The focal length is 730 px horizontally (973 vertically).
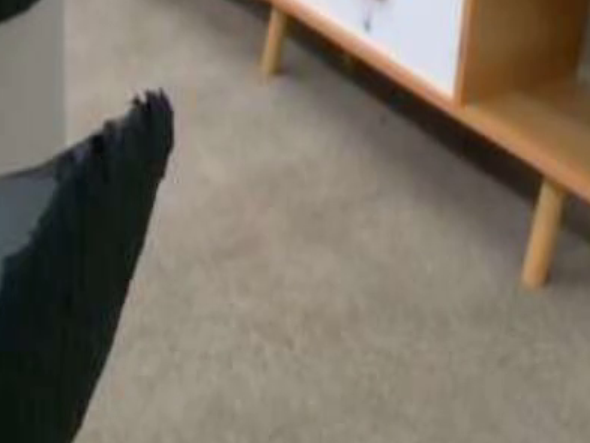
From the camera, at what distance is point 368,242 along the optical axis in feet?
3.534

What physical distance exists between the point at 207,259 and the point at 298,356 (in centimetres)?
19.7

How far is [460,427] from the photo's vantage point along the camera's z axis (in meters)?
0.811

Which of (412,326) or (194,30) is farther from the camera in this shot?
(194,30)

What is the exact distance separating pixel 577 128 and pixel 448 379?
0.362 metres

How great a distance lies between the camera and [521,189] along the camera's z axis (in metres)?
1.225

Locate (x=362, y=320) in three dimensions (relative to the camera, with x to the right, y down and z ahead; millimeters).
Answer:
(88, 93, 941)

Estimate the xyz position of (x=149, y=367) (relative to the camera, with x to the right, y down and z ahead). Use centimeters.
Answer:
(-15.5, 11.8, 86.0)

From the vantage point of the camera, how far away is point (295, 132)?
132.2cm

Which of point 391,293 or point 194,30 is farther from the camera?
point 194,30

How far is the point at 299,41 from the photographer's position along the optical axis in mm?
1682

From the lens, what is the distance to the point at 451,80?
104.7 centimetres

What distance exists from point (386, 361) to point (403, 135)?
0.528 meters

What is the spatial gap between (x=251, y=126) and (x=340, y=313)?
456mm

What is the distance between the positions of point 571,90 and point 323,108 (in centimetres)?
48.1

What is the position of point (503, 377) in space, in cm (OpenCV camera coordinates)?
(25.1, 14.1, 87.1)

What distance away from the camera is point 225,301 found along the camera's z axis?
958 mm

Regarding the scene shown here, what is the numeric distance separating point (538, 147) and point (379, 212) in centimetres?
27.6

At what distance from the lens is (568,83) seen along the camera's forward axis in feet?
3.794

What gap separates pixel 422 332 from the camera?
93.1 cm

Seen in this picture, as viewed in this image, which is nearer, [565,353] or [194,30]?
[565,353]
